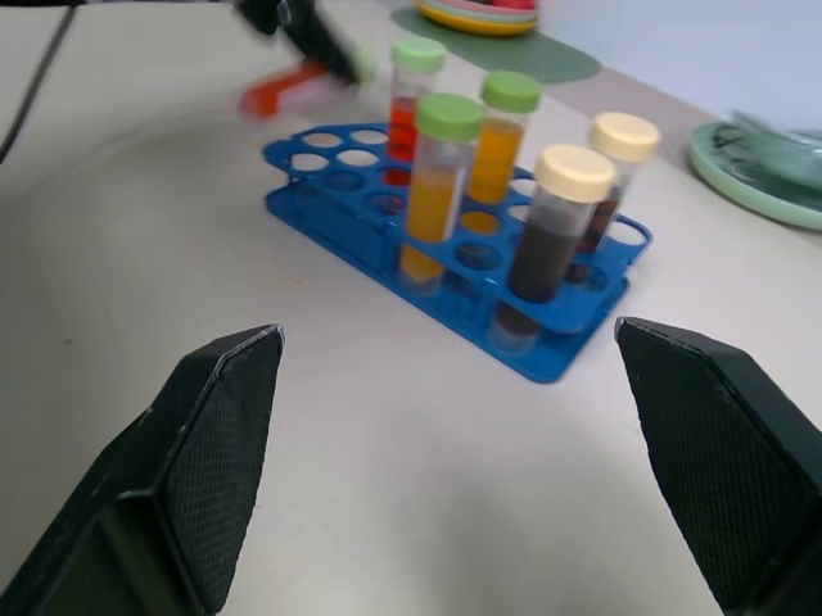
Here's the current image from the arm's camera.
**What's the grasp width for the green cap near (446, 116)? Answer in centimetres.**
3.4 centimetres

